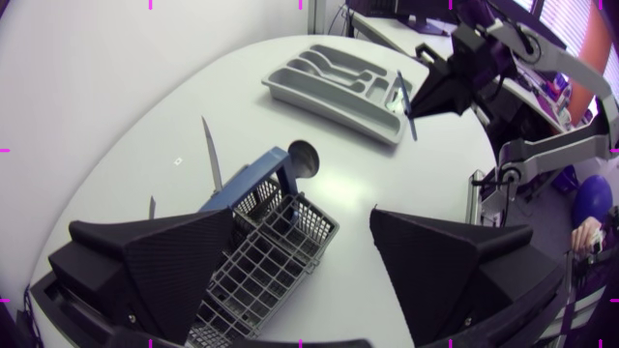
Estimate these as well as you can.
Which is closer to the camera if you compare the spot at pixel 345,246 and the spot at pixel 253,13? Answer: The spot at pixel 345,246
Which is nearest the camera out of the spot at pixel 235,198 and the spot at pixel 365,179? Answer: The spot at pixel 235,198
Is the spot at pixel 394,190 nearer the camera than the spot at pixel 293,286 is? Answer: Nope
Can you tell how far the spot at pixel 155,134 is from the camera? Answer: About 19.4 inches
